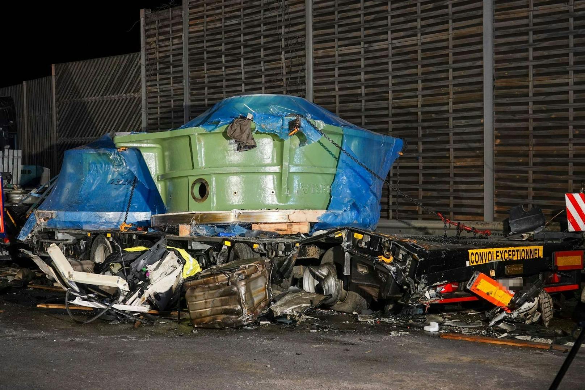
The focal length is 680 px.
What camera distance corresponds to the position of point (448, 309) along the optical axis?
9102 mm

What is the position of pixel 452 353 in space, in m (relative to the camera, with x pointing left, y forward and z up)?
(-1.51, 6.37, -1.49)

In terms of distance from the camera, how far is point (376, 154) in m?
10.7

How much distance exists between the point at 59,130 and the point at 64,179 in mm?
8162

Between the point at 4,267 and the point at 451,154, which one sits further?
the point at 4,267

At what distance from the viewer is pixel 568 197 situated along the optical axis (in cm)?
1045

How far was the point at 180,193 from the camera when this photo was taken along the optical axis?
10.4 m

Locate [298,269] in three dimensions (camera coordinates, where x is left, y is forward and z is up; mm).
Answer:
(-76, 9195, -1010)

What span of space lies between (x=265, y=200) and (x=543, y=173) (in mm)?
4938

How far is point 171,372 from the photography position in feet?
18.8

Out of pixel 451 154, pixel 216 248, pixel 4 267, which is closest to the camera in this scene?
pixel 216 248

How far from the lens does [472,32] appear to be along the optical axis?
12.3 metres

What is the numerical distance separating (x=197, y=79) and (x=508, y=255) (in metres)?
11.0

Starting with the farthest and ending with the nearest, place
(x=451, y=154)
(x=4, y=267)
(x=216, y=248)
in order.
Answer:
(x=4, y=267), (x=451, y=154), (x=216, y=248)

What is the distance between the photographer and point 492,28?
1203 cm

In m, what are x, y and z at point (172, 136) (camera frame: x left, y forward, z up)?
(1.81, 10.21, 0.88)

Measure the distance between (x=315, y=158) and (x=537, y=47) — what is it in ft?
15.0

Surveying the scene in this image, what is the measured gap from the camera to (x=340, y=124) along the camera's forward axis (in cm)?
1019

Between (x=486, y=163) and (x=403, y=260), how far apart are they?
5.27m

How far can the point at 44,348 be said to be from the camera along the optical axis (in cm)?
679

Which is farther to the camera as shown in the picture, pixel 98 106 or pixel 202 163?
pixel 98 106

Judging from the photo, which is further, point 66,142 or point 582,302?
point 66,142

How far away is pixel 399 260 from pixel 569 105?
17.5 feet
